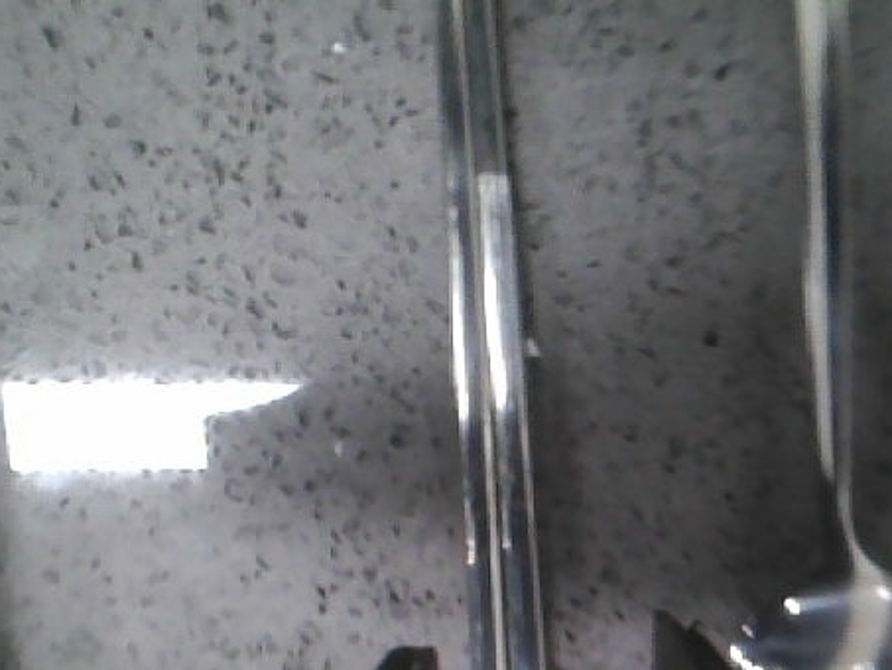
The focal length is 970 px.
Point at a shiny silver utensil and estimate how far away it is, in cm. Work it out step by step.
Position in the image: (489, 334)
Opposite edges: (462, 418), (525, 414)
Size in the image = sqrt((525 - 462)**2 + (418 - 414)**2) = 63 px
Actual size ~ 1.1 cm
Depth = focal length * actual size / size in the image = 970 * 1.1 / 63 = 16.9 cm
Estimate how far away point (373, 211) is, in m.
0.153
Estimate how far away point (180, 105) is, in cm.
14.7
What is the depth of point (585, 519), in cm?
16.7
